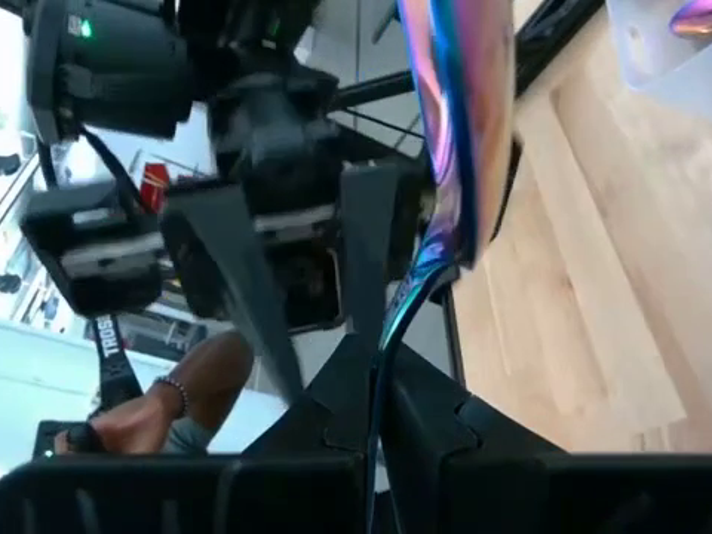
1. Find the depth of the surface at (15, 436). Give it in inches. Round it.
Approximately 80 inches.
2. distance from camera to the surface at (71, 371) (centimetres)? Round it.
The camera is 224 centimetres from the surface at (71, 371).
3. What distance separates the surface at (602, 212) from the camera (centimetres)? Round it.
43 centimetres or so.
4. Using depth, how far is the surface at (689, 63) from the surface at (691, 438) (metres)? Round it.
Somewhere around 0.23 metres.
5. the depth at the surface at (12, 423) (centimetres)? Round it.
That's 205 centimetres.
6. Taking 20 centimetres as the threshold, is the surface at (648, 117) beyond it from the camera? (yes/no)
yes
